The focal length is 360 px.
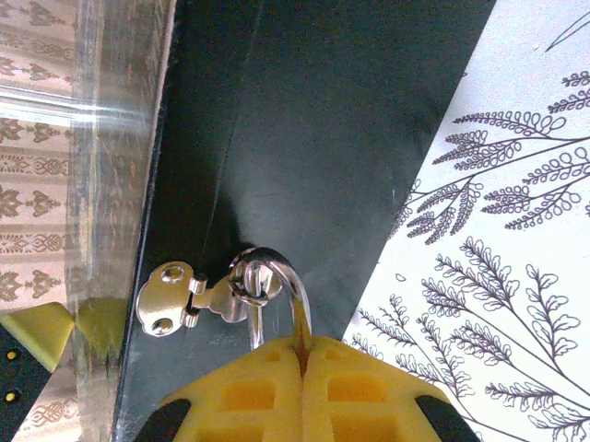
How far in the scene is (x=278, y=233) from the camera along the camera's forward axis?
97mm

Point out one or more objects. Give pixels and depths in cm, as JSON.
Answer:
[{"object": "box", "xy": [304, 110], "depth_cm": 8.1}]

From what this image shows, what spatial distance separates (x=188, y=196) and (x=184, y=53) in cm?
2.8

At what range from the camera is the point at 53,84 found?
0.628m

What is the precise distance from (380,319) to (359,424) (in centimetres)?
7.8

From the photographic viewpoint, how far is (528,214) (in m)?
0.093

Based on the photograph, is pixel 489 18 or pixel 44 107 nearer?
pixel 489 18

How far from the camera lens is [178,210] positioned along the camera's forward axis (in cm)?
7.7

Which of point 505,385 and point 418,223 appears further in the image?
point 418,223

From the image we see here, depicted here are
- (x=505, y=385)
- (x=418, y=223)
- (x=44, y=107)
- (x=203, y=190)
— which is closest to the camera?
(x=203, y=190)

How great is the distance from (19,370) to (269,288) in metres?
0.152

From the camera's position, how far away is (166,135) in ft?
0.221

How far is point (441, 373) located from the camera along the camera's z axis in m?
0.113

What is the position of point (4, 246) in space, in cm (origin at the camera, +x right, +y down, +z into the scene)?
(-49.2, 4.3, 59.6)

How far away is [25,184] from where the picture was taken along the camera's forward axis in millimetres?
631

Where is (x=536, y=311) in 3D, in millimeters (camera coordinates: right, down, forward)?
(62, 23, 92)

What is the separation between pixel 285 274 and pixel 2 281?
697 millimetres

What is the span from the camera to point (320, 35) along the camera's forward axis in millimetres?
74
